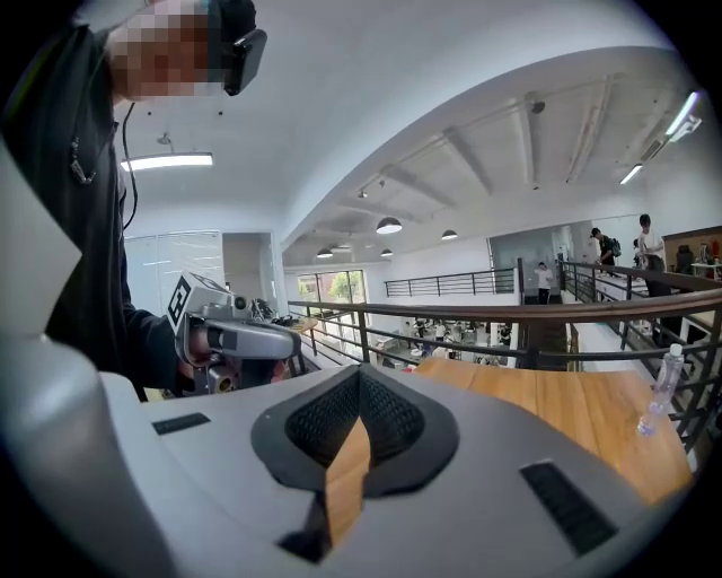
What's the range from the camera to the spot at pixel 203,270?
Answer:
178 cm
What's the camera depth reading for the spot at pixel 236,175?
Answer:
191 cm
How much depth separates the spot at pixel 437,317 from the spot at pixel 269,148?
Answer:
78 cm
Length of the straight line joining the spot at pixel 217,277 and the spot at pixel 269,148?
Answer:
180 cm
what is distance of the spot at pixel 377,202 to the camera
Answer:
364 cm
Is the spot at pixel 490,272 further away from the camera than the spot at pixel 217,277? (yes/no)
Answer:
Yes
